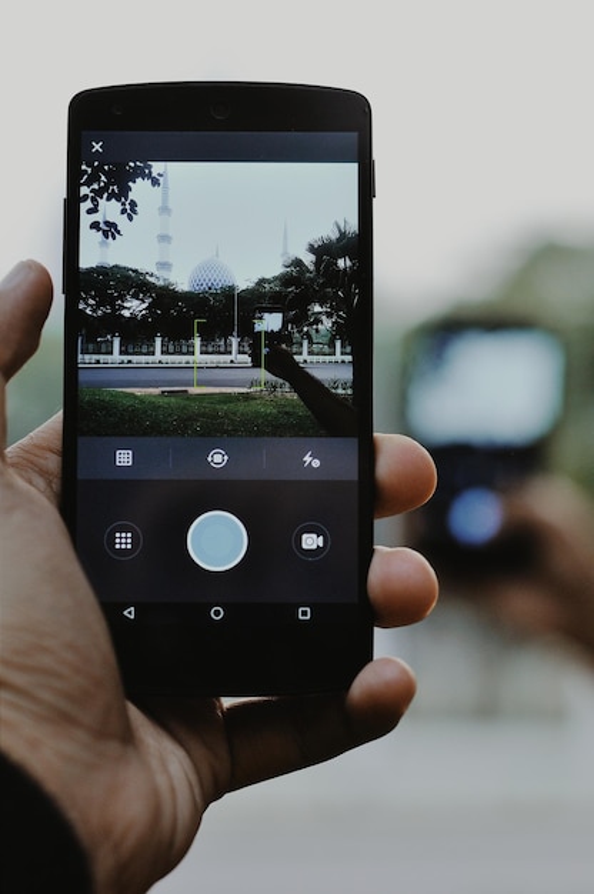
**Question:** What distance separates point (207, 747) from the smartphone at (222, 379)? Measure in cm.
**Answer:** 8.1 centimeters

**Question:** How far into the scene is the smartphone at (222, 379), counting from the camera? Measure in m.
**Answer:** 0.318 meters

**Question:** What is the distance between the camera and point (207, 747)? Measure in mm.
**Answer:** 310 millimeters

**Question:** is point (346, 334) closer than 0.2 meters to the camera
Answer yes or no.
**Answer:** no

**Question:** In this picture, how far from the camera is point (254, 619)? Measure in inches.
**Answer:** 12.2 inches

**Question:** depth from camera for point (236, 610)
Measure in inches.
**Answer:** 12.2 inches

